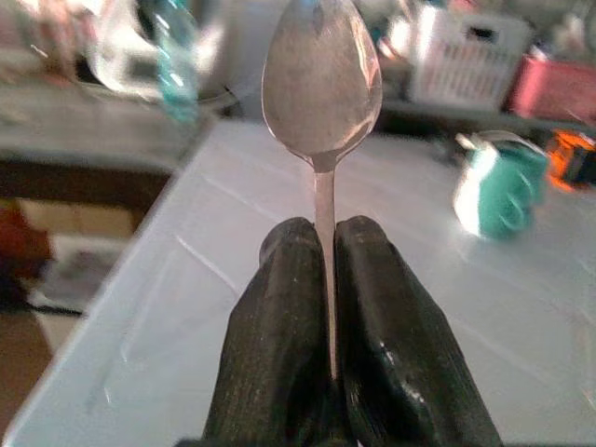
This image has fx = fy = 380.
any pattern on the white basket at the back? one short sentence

It has a grid-like pattern of small openings on its side.

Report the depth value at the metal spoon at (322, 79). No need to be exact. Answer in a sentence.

In camera coordinates, the metal spoon at (322, 79) has a depth of 12 cm.

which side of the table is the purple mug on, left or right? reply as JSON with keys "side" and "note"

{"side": "right", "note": "the mug is green, not purple"}

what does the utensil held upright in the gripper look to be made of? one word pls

Metal

